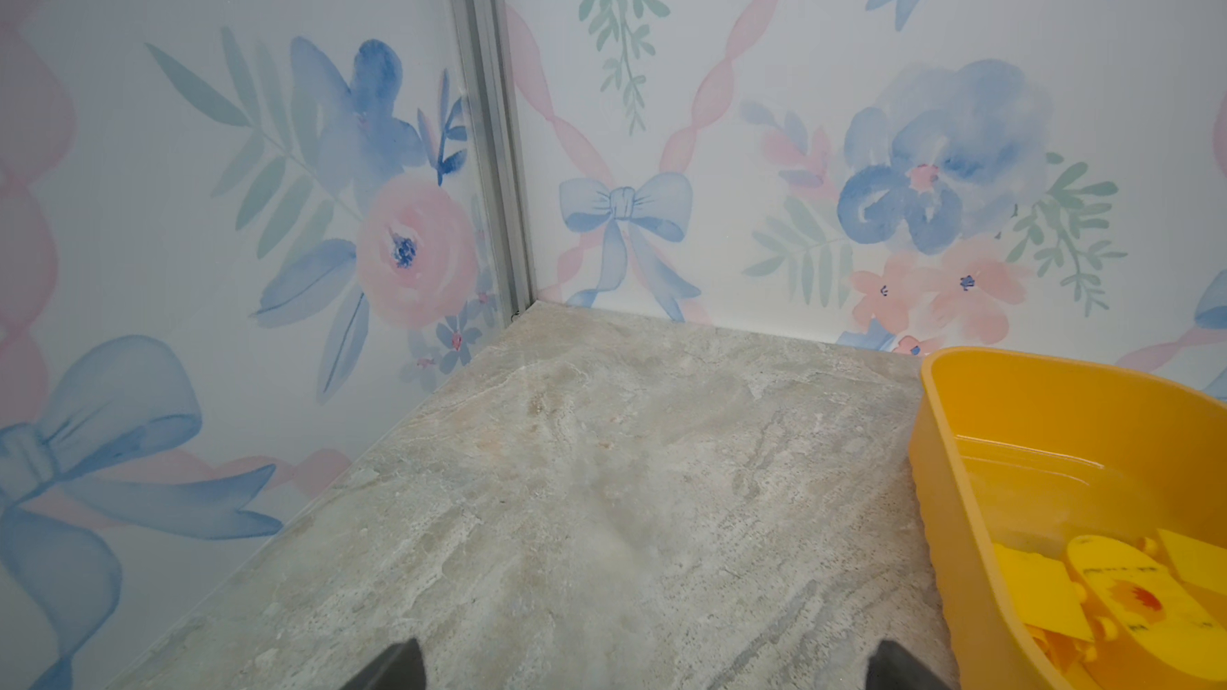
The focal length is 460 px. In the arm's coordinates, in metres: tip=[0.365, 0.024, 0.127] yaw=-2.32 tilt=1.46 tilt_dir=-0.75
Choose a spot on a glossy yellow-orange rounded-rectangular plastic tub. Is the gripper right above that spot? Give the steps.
Glossy yellow-orange rounded-rectangular plastic tub: pixel (1056, 449)
Where the gripper would land: below the picture
Error right in the picture: about 0.284 m
Error up in the picture: about 0.190 m
Picture right, in the arm's axes = (cos(yaw), sin(yaw)) = (cos(-2.32), sin(-2.32)) = (-0.681, -0.732)
Picture up, in the arm's axes = (-sin(yaw), cos(yaw)) = (0.732, -0.681)
Move = error right * picture right + error up * picture up = 0.284 * (-0.681, -0.732) + 0.190 * (0.732, -0.681) = (-0.054, -0.337) m
Goal = tip + move = (0.365, 0.024) + (-0.054, -0.337) = (0.311, -0.313) m
Length of the move = sqrt((-0.054)^2 + (-0.337)^2) = 0.341 m
Lined up (within 0.02 m)? 0.341 >= 0.02, so no
